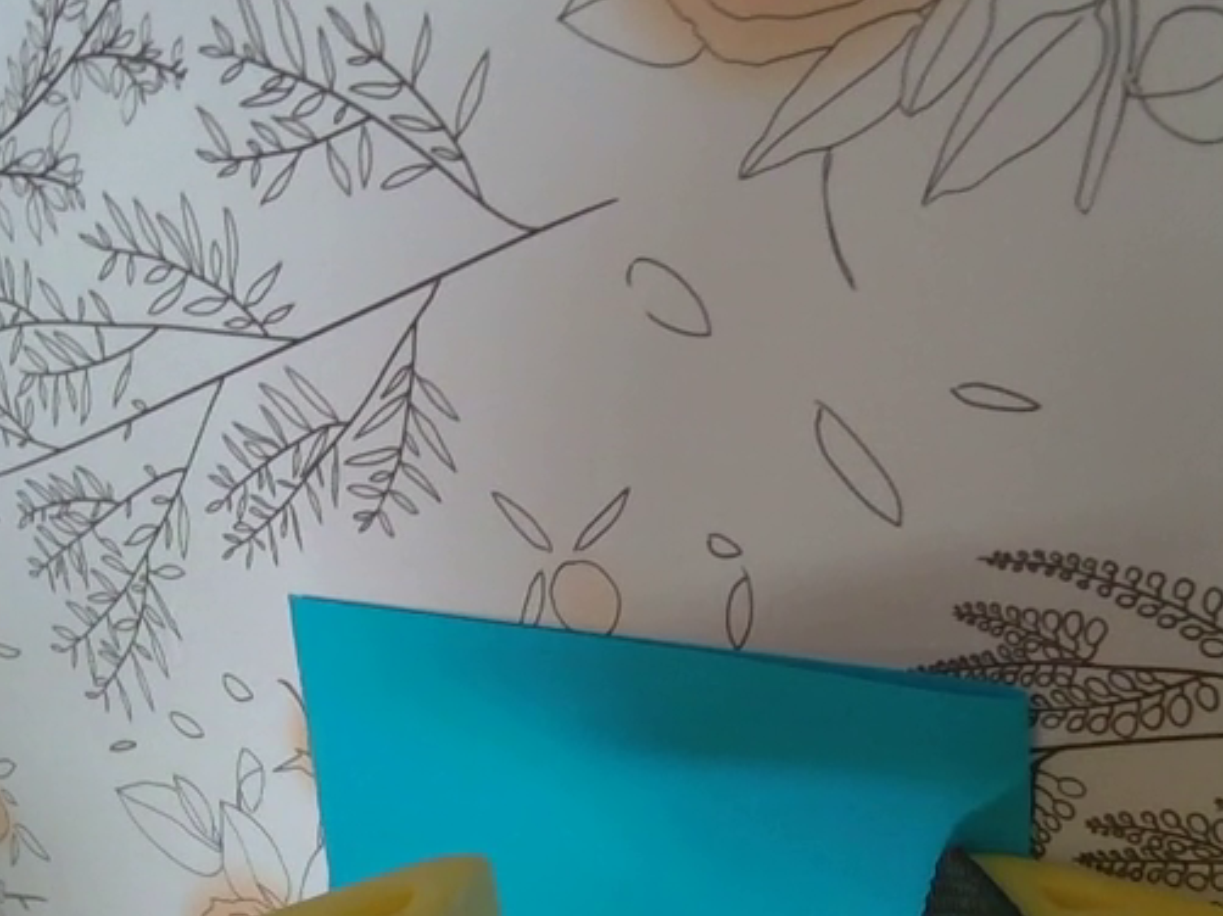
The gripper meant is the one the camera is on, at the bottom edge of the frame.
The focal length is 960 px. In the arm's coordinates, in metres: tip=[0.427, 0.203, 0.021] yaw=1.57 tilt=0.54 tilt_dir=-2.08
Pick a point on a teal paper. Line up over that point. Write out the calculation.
Teal paper: at (715, 829)
Where the gripper would land: (765, 854)
Gap right in the image ≈ -0.006 m
Gap up in the image ≈ 0.001 m
Image right, in the arm's axes = (cos(yaw), sin(yaw)) = (cos(1.57), sin(1.57)) = (0.001, 1.000)
Image up, in the arm's axes = (-sin(yaw), cos(yaw)) = (-1.000, 0.001)
Move = gap right × image right + gap up × image up = -0.006 × (0.001, 1.000) + 0.001 × (-1.000, 0.001) = (-0.001, -0.006) m
Goal = tip + move = (0.427, 0.203) + (-0.001, -0.006) = (0.426, 0.197) m
Length of the move = √((-0.001)² + (-0.006)²) = 0.006 m
Lined up already (within 0.02 m)? 0.006 < 0.02, so yes
